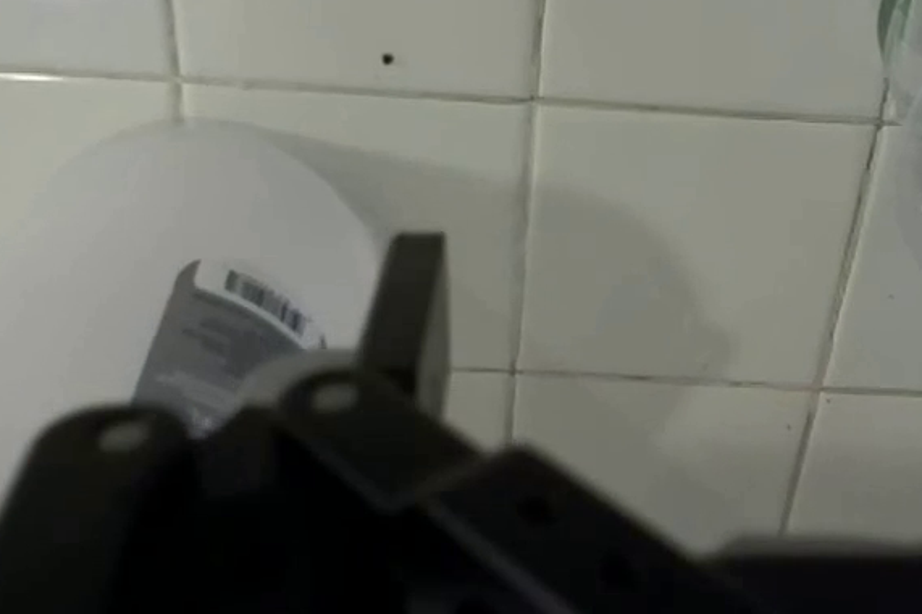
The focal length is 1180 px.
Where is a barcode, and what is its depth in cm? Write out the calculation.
Pixel: (260, 298)
Opposite edges: (227, 273), (304, 326)
Span in pixels = sqrt((304 - 227)^2 + (326 - 273)^2) = 93 px
Real span: about 2.5 cm
Distance from the camera = focal length * real span / span in pixels = 1180 * 2.5 / 93 = 31.7 cm
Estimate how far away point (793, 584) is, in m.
0.091
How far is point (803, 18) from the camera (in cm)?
36.1
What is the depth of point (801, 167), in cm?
38.7
